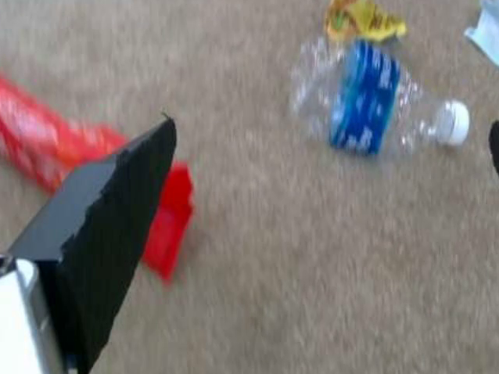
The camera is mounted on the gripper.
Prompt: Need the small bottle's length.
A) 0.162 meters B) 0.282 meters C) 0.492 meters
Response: A)

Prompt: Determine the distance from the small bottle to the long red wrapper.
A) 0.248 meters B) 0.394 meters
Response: A)

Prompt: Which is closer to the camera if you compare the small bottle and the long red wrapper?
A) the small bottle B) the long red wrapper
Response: B)

